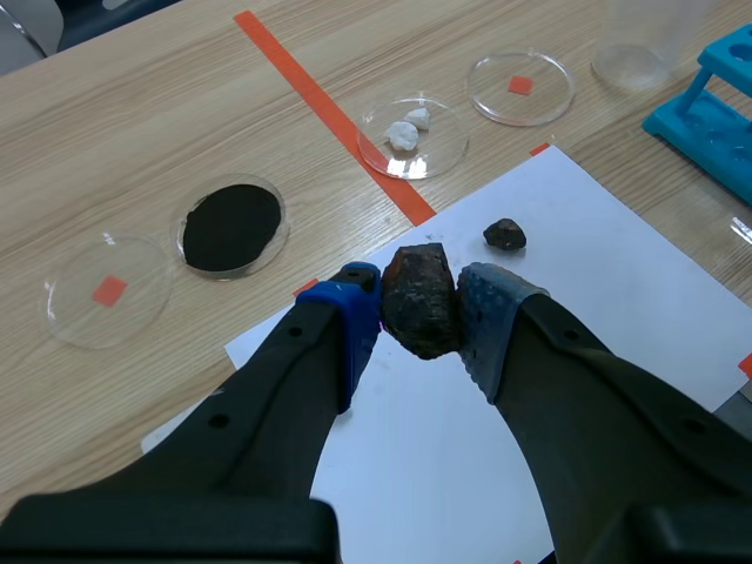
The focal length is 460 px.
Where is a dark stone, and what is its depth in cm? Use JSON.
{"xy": [505, 235], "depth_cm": 31.7}
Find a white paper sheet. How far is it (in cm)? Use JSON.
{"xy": [424, 476], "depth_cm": 26.4}
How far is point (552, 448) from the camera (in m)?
0.103
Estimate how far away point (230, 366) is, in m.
0.302
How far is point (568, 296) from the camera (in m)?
0.312
